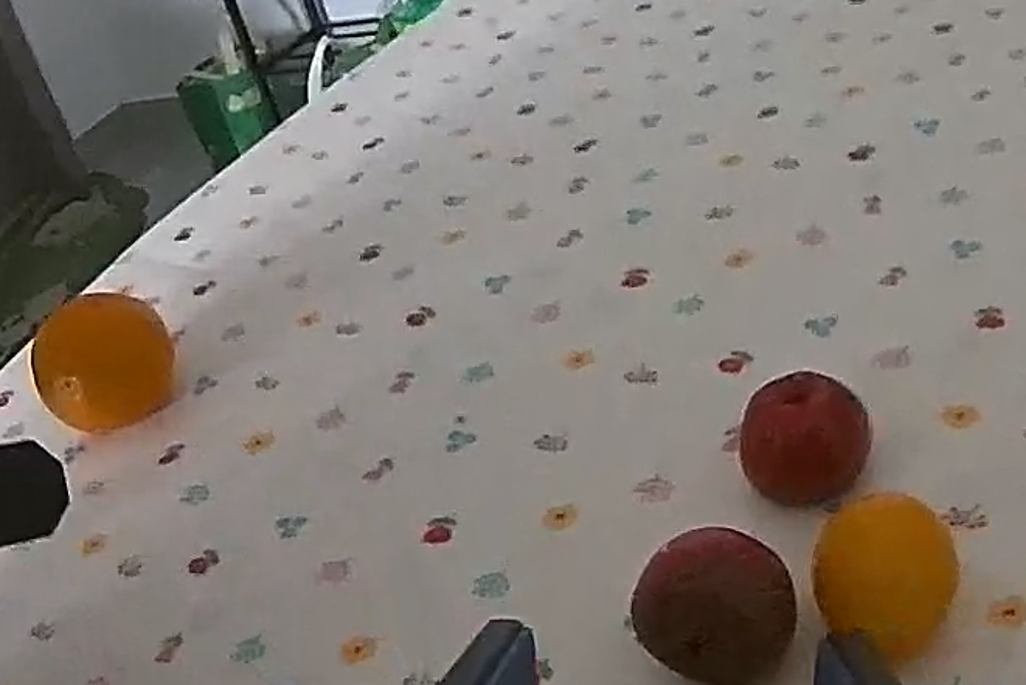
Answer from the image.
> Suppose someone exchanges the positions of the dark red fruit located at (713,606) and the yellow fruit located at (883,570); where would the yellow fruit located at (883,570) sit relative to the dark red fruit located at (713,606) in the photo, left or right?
left
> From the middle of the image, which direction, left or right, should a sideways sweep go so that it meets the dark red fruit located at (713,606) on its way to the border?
right
